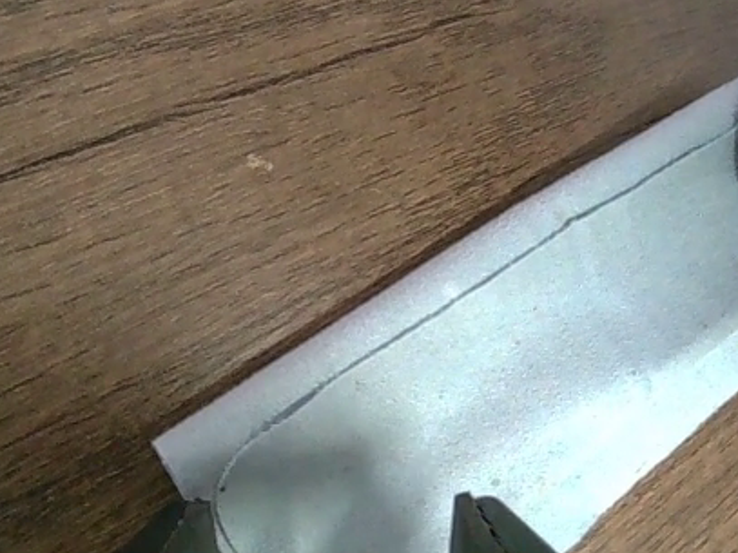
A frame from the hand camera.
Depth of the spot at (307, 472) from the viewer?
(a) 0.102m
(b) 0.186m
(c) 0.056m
(a) 0.102m
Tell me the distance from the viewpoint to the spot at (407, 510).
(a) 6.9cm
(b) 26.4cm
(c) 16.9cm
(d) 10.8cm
(d) 10.8cm
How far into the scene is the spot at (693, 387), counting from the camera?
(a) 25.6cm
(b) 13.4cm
(b) 13.4cm
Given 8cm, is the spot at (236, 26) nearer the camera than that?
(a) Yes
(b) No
(b) No
